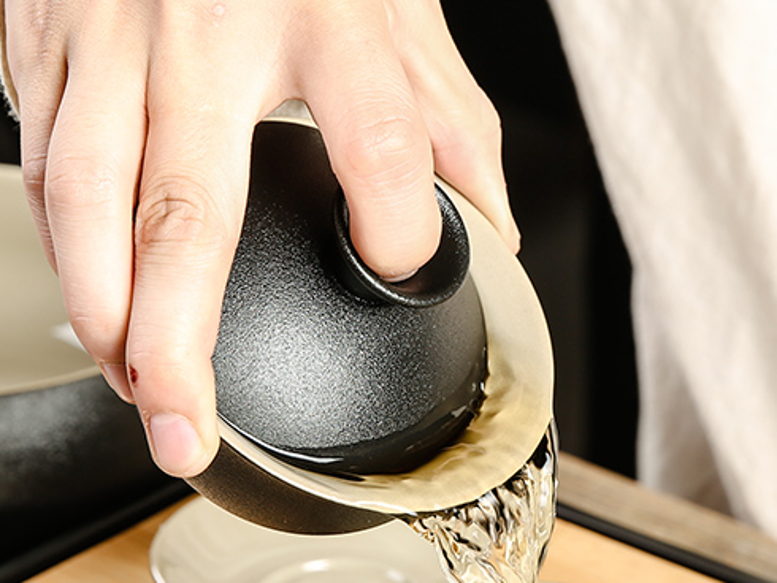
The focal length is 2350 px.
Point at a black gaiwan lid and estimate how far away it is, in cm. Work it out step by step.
Position in the image: (341, 327)
Edges: (256, 130), (408, 469)
Span in pixels = √((408 − 256)² + (469 − 130)²) = 372 px
True span ≈ 8.2 cm
Depth = focal length × true span ÷ span in pixels = 2350 × 8.2 ÷ 372 = 51.8 cm
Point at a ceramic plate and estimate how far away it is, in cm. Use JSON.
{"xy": [284, 577], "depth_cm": 70.6}
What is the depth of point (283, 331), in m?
0.511
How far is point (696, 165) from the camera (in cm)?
85.0
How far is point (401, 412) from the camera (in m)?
0.530
